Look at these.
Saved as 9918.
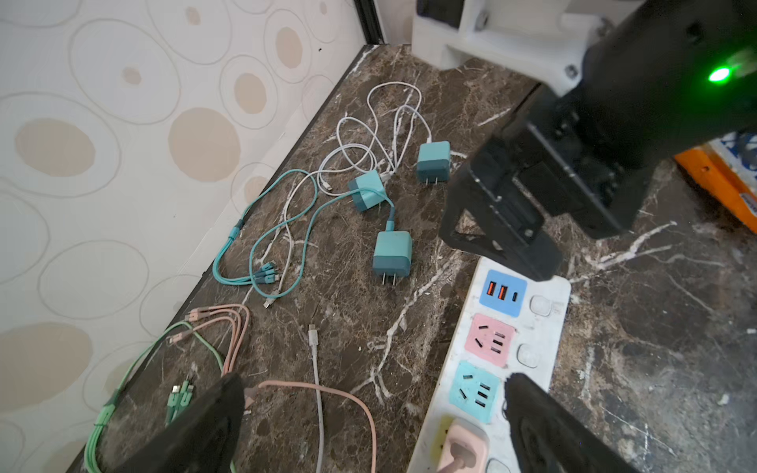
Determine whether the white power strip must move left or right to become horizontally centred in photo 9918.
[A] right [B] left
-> B
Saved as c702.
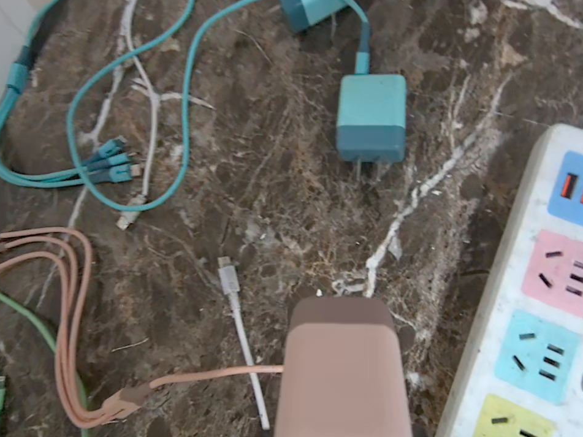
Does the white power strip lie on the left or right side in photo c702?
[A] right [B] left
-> A
